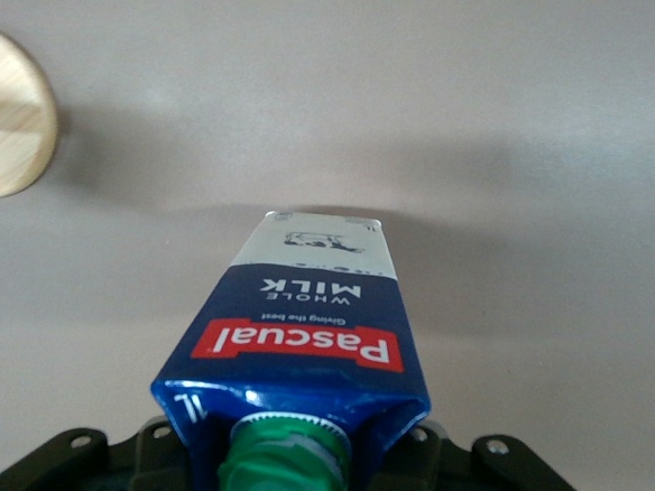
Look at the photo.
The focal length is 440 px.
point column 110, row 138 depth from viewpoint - 336 millimetres
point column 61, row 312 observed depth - 371 millimetres
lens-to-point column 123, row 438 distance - 398 millimetres
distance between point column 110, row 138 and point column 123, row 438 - 269 millimetres
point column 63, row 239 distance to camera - 356 millimetres
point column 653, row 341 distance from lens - 361 millimetres
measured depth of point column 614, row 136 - 326 millimetres
